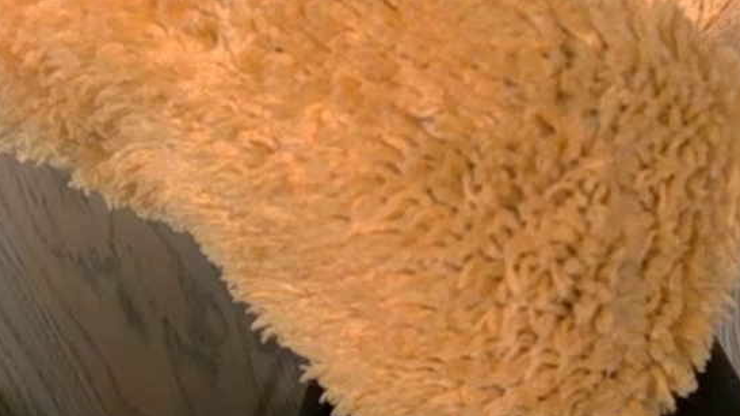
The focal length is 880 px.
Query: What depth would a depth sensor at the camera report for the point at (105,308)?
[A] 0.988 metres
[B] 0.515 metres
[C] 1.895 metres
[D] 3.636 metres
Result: B
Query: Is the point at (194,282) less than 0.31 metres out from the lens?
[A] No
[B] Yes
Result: A
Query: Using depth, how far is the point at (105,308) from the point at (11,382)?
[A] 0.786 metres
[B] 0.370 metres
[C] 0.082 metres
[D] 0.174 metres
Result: C
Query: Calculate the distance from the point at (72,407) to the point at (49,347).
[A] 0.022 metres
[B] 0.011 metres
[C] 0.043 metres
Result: C
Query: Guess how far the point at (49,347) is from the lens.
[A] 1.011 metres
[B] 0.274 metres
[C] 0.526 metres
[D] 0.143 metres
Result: C
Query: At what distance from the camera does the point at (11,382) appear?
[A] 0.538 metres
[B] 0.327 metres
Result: A
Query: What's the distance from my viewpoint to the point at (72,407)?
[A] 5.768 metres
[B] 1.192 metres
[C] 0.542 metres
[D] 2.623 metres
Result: C
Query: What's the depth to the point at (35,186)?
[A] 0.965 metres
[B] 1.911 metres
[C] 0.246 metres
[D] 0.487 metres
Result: D
